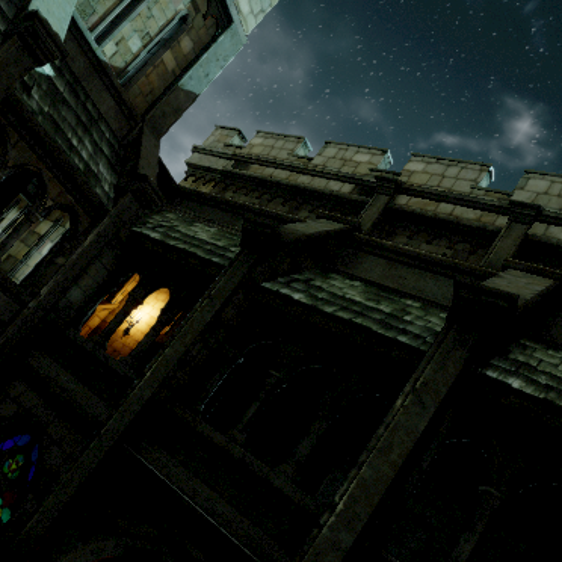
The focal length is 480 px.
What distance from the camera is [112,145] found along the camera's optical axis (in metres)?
10.4

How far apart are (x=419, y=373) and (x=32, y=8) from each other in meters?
7.80

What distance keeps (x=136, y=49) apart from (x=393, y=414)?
30.8 feet

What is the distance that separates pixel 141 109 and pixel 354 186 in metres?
6.64

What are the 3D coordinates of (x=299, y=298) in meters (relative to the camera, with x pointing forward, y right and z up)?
(7.69, 0.26, -0.31)

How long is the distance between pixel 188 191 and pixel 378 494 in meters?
9.07

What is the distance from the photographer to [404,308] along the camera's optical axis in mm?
7848

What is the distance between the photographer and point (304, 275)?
8.81m

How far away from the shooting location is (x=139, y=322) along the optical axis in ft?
47.5

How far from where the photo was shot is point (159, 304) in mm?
14789

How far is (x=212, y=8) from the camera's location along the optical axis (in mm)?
11989

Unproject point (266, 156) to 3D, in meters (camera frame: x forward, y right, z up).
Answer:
(17.36, -0.60, 4.19)

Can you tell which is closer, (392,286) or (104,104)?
(392,286)

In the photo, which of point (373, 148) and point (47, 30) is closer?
point (47, 30)

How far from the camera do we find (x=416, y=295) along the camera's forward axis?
27.4 feet

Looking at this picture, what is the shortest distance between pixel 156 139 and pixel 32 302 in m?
4.85

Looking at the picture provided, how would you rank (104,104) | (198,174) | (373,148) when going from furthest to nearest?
(198,174) → (373,148) → (104,104)

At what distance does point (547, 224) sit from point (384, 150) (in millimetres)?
5170

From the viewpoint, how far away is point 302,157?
1663 cm

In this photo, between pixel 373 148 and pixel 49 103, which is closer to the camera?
pixel 49 103

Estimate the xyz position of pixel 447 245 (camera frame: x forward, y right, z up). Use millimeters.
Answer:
(13047, 4105, 797)

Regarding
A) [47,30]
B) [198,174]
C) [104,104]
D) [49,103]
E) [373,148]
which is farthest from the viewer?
[198,174]

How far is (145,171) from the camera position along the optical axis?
400 inches
